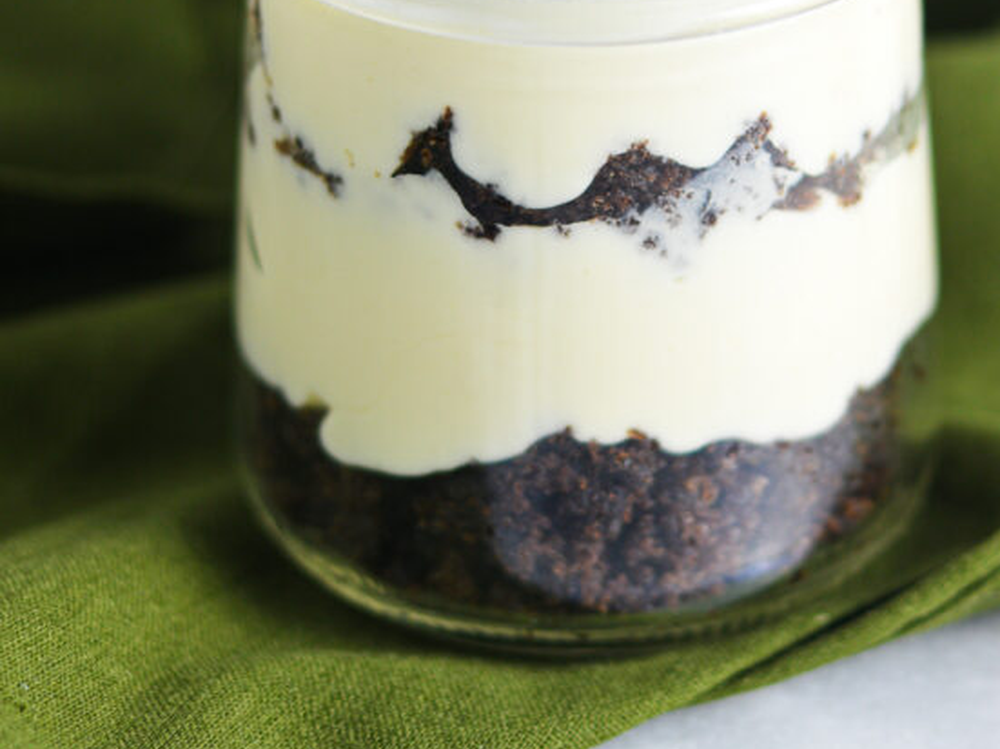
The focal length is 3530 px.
Depth reading at the glass jar rim at (616, 9)? (Unit: cm) Just the number. 33.1
Judge whether the surface at (610, 129) lies more than 60 centimeters away from the camera. True or false? false
Estimate the distance from the camera to the white cream layer at (590, 287). (Unit: cm) Just the number. 34.2
How far back from the lens is the glass jar base at (608, 628)? (Unit: cm) Just the number. 35.9
distance camera the dark chocolate crumb layer at (581, 512)
(Unit: cm) Just the number. 35.1
Straight-line distance, the glass jar rim at (616, 9) to the dark chocolate crumb layer at (581, 512)? (Unit: cm) Just the number. 5.3
distance camera the surface at (285, 608)
(Unit: cm) Just the number. 37.1
Determine the distance from the surface at (434, 737) to the glass jar base at (608, 628). (Unit: cm) Just the number. 2.2
